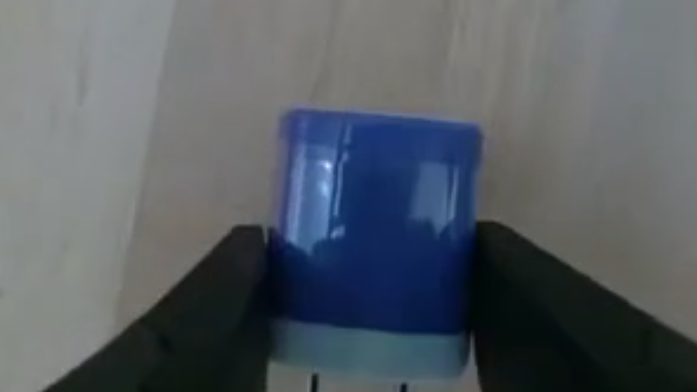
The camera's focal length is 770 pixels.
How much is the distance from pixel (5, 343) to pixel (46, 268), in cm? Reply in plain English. Between pixel (5, 343) and pixel (46, 268), the distance is 1.5cm.
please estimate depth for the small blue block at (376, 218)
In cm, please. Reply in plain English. From the viewpoint of this photo, the small blue block at (376, 218) is 9.8cm away.
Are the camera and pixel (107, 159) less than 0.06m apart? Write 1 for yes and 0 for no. 0
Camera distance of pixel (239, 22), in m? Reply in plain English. From the lens, pixel (239, 22) is about 0.126m away.
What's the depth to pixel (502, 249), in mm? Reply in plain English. The distance between the lens and pixel (502, 249) is 99mm.
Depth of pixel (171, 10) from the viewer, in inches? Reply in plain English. Pixel (171, 10) lies at roughly 5.0in from the camera.
